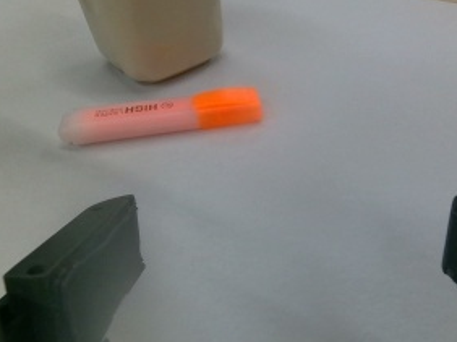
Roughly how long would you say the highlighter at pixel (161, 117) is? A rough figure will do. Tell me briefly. Probably 119 millimeters.
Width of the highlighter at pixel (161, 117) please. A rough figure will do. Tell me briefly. roughly 22 millimeters
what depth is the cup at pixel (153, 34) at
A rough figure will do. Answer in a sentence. That's 225 millimeters.
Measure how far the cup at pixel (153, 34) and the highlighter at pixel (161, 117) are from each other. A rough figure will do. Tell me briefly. Looks like 60 millimeters.
